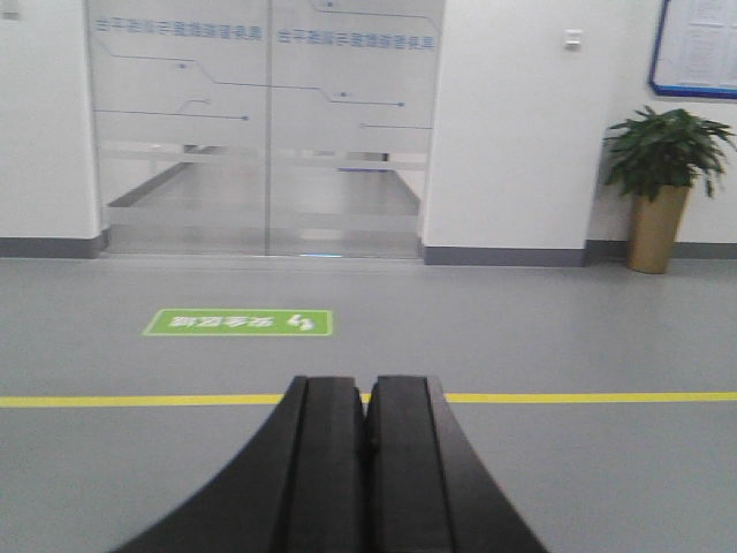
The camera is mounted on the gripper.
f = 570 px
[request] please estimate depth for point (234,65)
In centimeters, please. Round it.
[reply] 294 centimeters.
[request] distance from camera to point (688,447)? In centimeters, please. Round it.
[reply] 170 centimeters.
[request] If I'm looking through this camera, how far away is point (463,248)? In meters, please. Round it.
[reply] 3.27 meters.
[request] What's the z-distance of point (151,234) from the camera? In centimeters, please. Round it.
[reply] 315 centimeters.
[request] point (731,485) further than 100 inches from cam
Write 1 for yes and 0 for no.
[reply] 0
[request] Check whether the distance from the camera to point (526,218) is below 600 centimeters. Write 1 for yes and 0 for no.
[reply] 1
